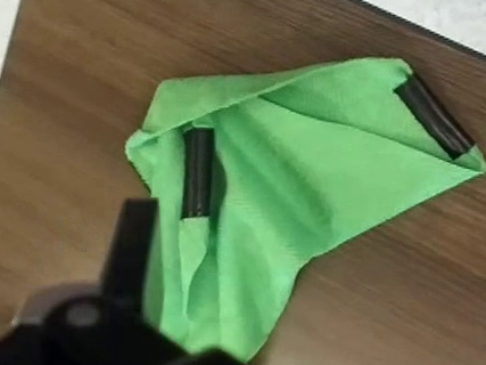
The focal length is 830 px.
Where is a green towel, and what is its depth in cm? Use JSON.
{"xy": [328, 157], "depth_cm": 46.3}
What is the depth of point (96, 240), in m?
0.534
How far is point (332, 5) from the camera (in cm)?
44.5
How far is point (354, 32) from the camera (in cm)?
44.4
